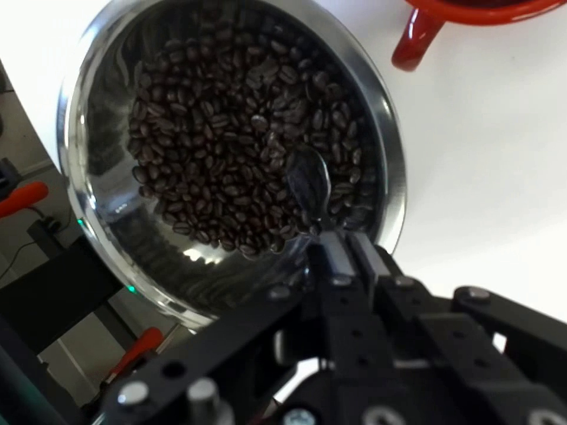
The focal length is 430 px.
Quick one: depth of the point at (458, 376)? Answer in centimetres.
8.9 centimetres

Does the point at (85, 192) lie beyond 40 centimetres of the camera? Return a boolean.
false

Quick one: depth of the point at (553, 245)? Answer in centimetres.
26.5 centimetres

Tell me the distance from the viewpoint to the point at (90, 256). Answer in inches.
20.1 inches

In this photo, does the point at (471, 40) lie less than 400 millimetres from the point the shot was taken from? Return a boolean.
true

